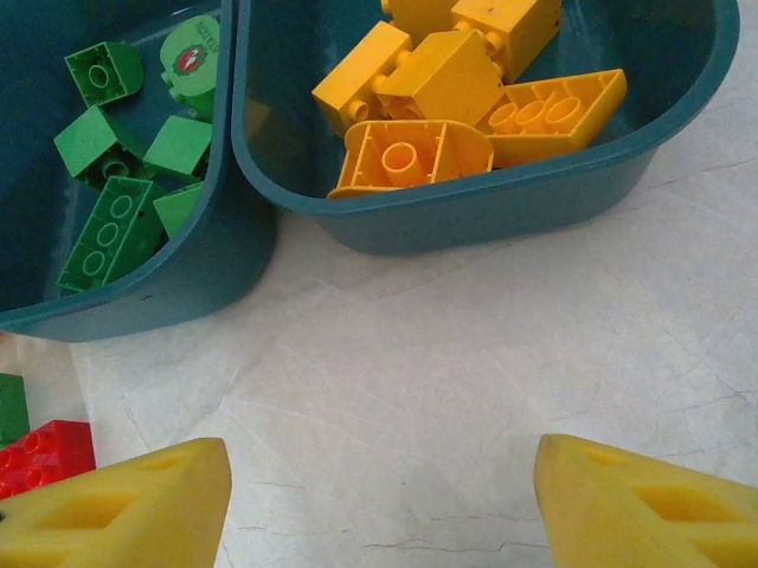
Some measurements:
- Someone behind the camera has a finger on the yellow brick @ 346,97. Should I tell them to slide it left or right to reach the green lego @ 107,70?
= left
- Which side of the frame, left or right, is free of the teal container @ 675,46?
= left
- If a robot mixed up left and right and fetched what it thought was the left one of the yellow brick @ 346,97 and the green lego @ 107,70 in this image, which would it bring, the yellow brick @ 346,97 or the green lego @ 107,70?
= the yellow brick
